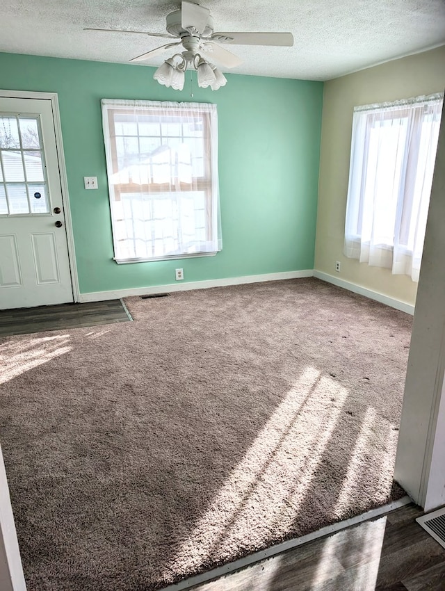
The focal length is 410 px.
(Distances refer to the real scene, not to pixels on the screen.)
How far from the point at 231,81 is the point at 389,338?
10.7 feet

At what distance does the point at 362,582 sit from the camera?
4.75 feet

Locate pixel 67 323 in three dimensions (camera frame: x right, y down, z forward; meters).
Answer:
(-1.51, 0.27, 3.96)

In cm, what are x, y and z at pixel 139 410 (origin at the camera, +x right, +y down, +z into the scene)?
(-51, 71, 251)

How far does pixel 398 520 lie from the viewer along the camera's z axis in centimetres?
170

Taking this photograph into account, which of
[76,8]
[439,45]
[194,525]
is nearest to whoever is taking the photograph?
[194,525]

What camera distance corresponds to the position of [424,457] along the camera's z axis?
172 cm

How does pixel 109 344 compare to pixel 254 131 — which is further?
pixel 254 131

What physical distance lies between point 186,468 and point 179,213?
3191mm

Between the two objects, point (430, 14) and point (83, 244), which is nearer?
point (430, 14)

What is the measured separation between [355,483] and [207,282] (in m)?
3.46

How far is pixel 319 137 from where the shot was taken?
517cm

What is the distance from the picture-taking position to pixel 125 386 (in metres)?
2.79

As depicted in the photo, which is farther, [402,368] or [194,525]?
[402,368]

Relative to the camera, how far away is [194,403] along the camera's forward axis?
2572mm

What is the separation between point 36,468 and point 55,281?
275 cm

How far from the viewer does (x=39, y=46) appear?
11.5ft

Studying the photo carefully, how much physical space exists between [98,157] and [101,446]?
3.13 metres

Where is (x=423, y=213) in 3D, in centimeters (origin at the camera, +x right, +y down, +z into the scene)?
(185, -75, 374)

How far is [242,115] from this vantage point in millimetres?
4734

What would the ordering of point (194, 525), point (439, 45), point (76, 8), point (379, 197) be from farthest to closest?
point (379, 197), point (439, 45), point (76, 8), point (194, 525)

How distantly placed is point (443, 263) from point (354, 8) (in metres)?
2.10

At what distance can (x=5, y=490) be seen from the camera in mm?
1114
